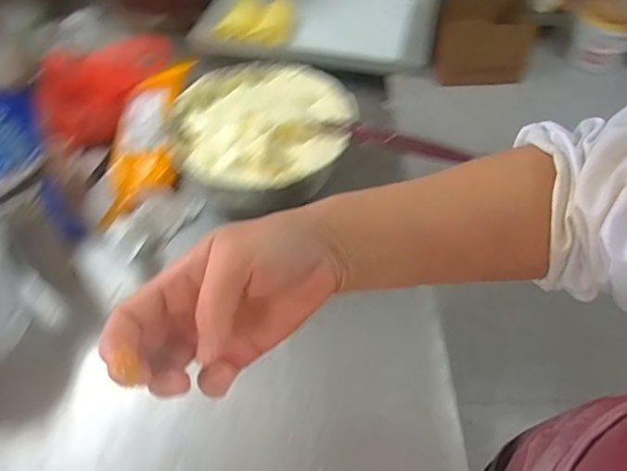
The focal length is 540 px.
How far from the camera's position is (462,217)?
335 mm

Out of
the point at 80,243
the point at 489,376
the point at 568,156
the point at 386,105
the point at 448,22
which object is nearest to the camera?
the point at 568,156

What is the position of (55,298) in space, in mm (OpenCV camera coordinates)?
(-344, 83, 713)

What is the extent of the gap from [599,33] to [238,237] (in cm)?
213.3

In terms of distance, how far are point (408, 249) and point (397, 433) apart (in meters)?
0.34

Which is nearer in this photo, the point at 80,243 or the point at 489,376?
the point at 80,243

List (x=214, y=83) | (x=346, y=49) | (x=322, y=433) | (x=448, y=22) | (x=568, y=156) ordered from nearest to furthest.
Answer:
(x=568, y=156) < (x=322, y=433) < (x=214, y=83) < (x=346, y=49) < (x=448, y=22)

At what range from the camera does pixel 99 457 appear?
0.57 m

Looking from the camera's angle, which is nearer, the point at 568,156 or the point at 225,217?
the point at 568,156

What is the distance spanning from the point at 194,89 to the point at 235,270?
623 mm

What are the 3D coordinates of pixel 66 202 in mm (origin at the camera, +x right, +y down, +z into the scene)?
(-342, -46, 741)

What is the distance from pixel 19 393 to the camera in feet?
2.13

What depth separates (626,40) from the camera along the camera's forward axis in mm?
1890

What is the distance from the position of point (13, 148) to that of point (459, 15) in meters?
1.72

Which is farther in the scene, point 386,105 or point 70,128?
point 386,105

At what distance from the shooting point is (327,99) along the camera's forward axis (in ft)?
2.56

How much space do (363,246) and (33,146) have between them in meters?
0.57

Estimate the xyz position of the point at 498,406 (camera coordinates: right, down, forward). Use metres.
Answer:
(0.454, 0.420, 1.312)

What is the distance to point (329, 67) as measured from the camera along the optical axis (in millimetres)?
945

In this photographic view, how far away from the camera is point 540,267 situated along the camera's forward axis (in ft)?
1.14

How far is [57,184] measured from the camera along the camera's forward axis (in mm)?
731

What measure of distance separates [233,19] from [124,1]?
249mm

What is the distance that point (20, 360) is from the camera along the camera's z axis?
2.241 ft
